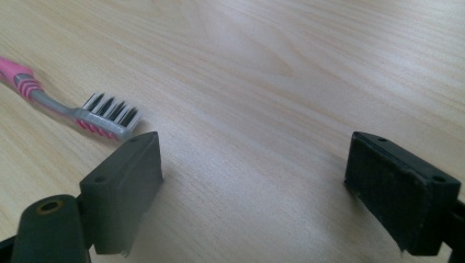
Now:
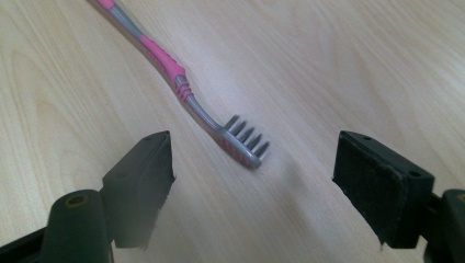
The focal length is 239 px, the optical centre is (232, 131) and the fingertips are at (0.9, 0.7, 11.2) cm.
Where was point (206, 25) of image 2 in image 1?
[58, 29]
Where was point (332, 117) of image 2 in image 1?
[210, 70]
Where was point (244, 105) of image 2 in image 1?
[110, 87]
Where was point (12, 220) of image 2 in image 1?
out of view
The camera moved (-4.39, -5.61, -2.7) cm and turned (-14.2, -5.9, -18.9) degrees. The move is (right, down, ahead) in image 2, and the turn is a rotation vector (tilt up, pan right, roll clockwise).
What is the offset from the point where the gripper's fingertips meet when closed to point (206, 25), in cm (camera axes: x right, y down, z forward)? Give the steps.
In image 1: (58, 29)
Lens distortion: small
Corrected for the turn = (58, 29) rotated by (14.2, 5.9, 18.9) degrees = (122, -97)
Disparity in y = -97 - 25 = -122 px
Pixels from centre = -97 - 131 = -228 px
Depth = (focal length × move down - pixels from centre × move ahead) / disparity = (239 × (-5.61) - (-228) × (-2.7)) / (-122) = (-1340.79 - 615.6) / (-122) = -1956.39 / (-122) = 16.0 cm
Right of the camera = (x - centre x) × depth / focal length = (206 - 232) × 16.0 / 239 = -1.7 cm
Down from the camera = (y - centre y) × depth / focal length = (25 - 131) × 16.0 / 239 = -7.1 cm
Offset = (right, down, depth) - fingertips = (-1.7, -7.1, 16.0) - (0.9, 0.7, 11.2) = (-2.6, -7.8, 4.8) cm
Would the fingertips close on that exact spot? no
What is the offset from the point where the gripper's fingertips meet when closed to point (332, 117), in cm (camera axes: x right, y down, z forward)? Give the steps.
In image 1: (210, 70)
Lens distortion: small
Corrected for the turn = (210, 70) rotated by (14.2, 5.9, 18.9) degrees = (267, 2)
Disparity in y = 2 - 117 = -115 px
Pixels from centre = 2 - 131 = -129 px
Depth = (focal length × move down - pixels from centre × move ahead) / disparity = (239 × (-5.61) - (-129) × (-2.7)) / (-115) = (-1340.79 - 348.3) / (-115) = -1689.09 / (-115) = 14.7 cm
Right of the camera = (x - centre x) × depth / focal length = (332 - 232) × 14.7 / 239 = 6.2 cm
Down from the camera = (y - centre y) × depth / focal length = (117 - 131) × 14.7 / 239 = -0.9 cm
Offset = (right, down, depth) - fingertips = (6.2, -0.9, 14.7) - (0.9, 0.7, 11.2) = (5.3, -1.6, 3.5) cm
Would the fingertips close on that exact spot? no
